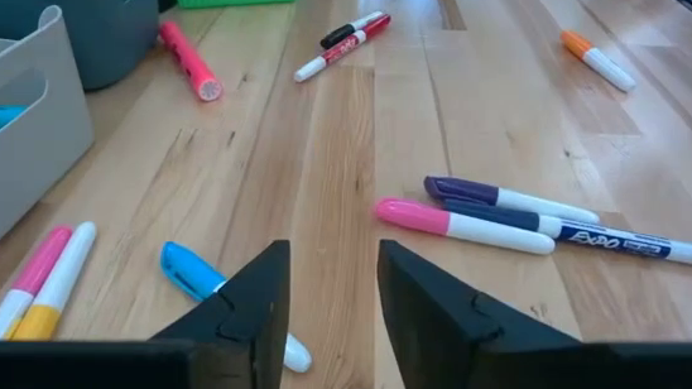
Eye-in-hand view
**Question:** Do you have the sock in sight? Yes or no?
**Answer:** No.

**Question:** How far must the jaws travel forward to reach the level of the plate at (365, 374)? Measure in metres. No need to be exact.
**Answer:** I can't tell, because I don't see any plate.

